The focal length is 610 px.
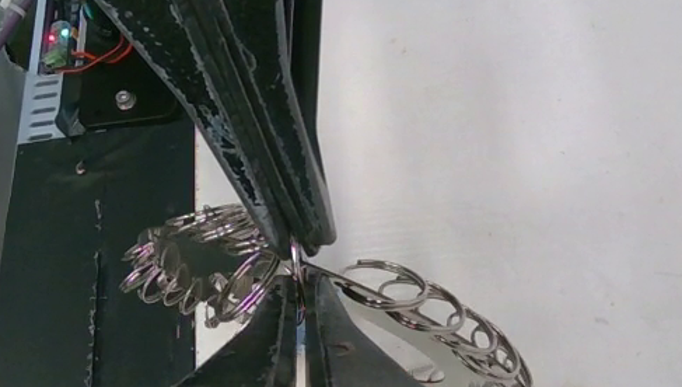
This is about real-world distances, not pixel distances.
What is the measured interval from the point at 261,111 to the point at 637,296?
293 mm

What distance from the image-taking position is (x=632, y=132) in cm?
38.1

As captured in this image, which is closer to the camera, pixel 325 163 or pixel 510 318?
pixel 510 318

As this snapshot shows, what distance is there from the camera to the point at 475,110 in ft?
1.295

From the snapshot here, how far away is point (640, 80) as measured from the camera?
1.299 ft

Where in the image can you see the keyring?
(443, 321)

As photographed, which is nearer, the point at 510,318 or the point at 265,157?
the point at 265,157

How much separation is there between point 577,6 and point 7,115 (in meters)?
0.404

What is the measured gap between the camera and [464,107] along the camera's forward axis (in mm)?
397

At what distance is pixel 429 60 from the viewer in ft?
1.354

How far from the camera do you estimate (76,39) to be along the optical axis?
0.439 meters

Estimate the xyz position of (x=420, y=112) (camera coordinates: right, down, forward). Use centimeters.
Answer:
(5.1, -5.2, 39.7)

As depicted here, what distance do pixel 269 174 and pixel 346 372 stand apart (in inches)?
2.13

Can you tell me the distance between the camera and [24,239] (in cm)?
37.8

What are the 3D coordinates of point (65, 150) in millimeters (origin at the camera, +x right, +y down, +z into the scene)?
(-188, -29, 403)

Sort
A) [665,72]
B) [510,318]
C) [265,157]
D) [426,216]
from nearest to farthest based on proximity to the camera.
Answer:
[265,157], [510,318], [426,216], [665,72]

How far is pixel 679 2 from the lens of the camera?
0.418 metres

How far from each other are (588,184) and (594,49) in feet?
0.321
